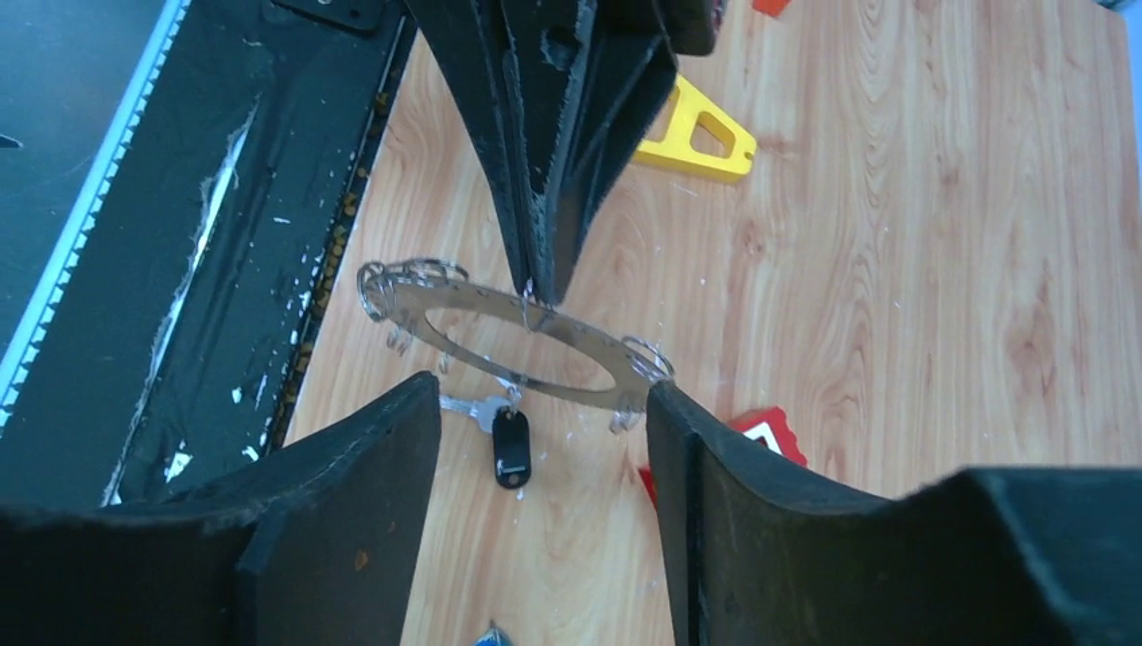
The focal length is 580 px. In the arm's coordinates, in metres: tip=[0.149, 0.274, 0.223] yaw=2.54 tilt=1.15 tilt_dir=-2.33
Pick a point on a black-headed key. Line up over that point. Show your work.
Black-headed key: pixel (511, 448)
Where the gripper would land: (446, 433)
Gap right in the image ≈ 0.037 m
Gap up in the image ≈ -0.010 m
Image right, in the arm's axes = (cos(yaw), sin(yaw)) = (cos(2.54), sin(2.54)) = (-0.824, 0.566)
Image up, in the arm's axes = (-sin(yaw), cos(yaw)) = (-0.566, -0.824)
Move = gap right × image right + gap up × image up = 0.037 × (-0.824, 0.566) + (-0.010) × (-0.566, -0.824) = (-0.025, 0.029) m
Target = tip + move = (0.149, 0.274) + (-0.025, 0.029) = (0.124, 0.303) m
Length of the move = √((-0.025)² + 0.029²) = 0.038 m
Lined up already (within 0.02 m)? 0.038 ≥ 0.02, so no
